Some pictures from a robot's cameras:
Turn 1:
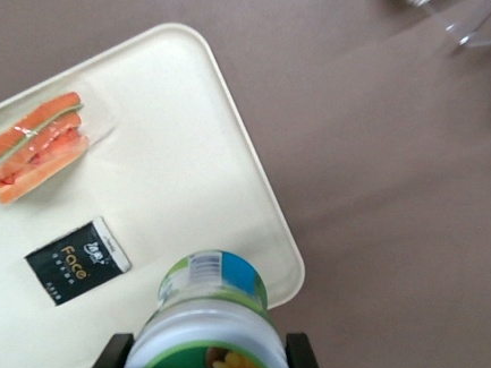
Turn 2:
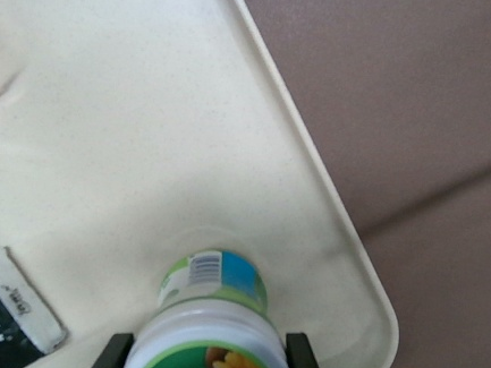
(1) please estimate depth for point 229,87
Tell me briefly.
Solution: Point 229,87 is at a depth of 0.197 m.
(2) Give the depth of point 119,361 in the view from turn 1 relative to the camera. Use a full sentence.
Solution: From where the picture was taken, point 119,361 in the view from turn 1 is about 0.126 m away.
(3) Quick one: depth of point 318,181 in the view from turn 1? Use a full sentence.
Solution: The photo places point 318,181 in the view from turn 1 at a depth of 0.391 m.
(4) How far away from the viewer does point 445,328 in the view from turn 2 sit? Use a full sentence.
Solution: The z-distance from the camera to point 445,328 in the view from turn 2 is 0.212 m.
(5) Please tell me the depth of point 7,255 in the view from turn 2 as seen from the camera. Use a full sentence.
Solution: Point 7,255 in the view from turn 2 sits 0.207 m from the camera.
